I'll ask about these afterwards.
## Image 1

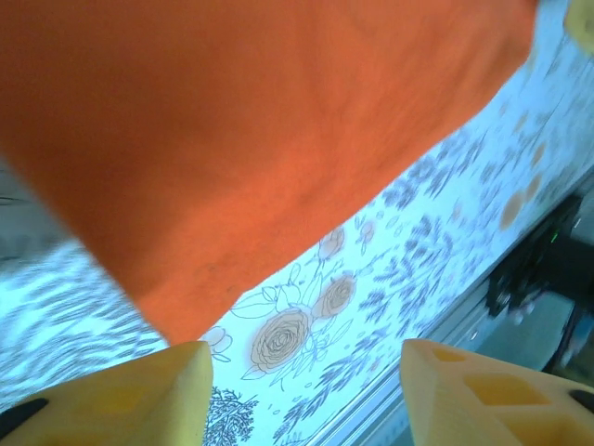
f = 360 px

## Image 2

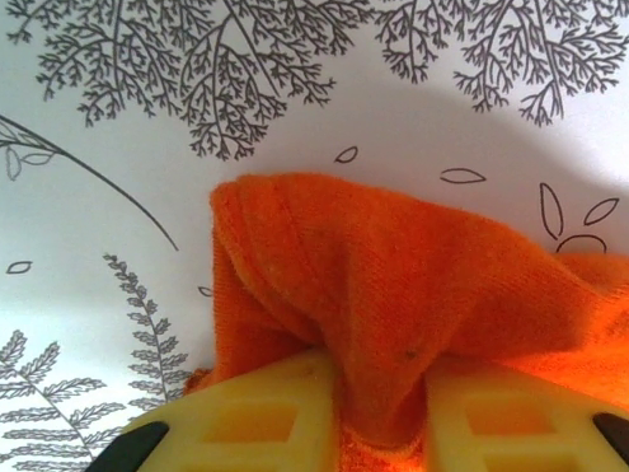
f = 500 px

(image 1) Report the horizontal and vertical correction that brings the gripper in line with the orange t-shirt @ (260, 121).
1.5 cm to the left, then 5.0 cm up

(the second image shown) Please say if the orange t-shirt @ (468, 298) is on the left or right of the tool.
right

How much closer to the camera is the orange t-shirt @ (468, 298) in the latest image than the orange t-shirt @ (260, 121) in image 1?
4.0 cm

